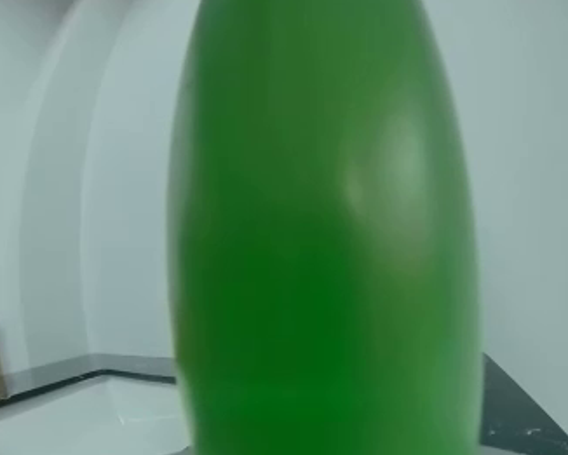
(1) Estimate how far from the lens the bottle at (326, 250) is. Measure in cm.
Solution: 3.4 cm
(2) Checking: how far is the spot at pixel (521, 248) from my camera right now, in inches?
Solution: 11.4 in
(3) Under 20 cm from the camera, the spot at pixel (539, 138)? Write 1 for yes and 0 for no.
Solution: 0
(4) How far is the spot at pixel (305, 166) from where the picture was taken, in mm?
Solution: 38 mm
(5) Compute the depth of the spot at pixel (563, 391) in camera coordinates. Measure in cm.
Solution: 20.0 cm
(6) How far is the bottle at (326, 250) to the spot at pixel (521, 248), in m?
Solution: 0.421 m
